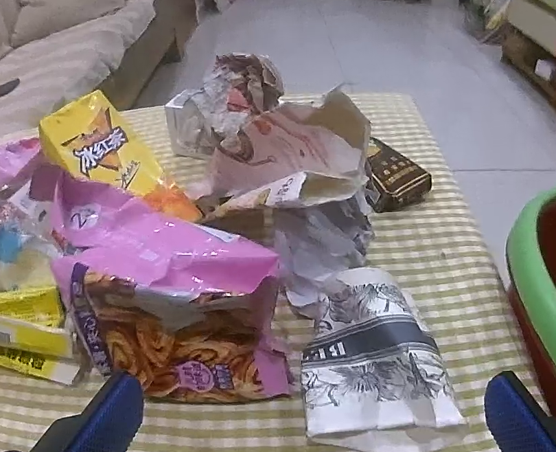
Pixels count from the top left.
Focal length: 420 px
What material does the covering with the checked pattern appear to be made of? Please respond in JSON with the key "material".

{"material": "fabric"}

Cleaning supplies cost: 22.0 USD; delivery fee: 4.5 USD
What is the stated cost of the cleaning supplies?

22.0 USD

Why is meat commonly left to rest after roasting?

Resting allows the juices to redistribute, so that the meat remains moist when it is carved.

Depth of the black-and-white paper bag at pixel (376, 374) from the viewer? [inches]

7.6

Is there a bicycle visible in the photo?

No, there is not.

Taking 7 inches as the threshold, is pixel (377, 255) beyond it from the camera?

yes

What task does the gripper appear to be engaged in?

Clearing rubbish from a table

